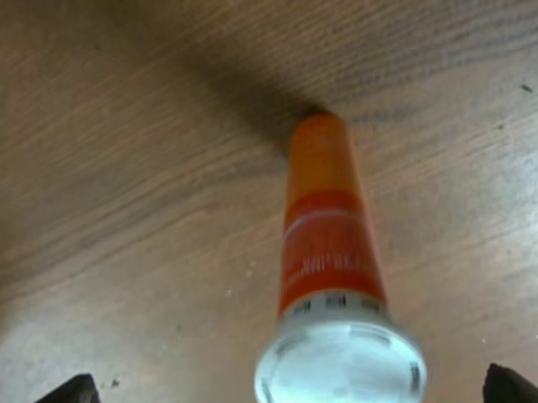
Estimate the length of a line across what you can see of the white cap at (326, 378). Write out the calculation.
Actual size ~ 3.2 cm
Endpoints: (256, 378), (424, 378)
Size in pixels = 424 - 256 = 168 px
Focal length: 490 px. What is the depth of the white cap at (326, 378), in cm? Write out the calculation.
Distance from the camera = focal length * actual size / size in pixels = 490 * 3.2 / 168 = 9.3 cm
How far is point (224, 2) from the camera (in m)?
0.187
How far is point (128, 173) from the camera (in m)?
0.226
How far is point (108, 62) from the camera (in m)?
0.200
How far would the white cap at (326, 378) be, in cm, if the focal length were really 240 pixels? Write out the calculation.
Distance from the camera = focal length * actual size / size in pixels = 240 * 3.2 / 168 = 4.6 cm
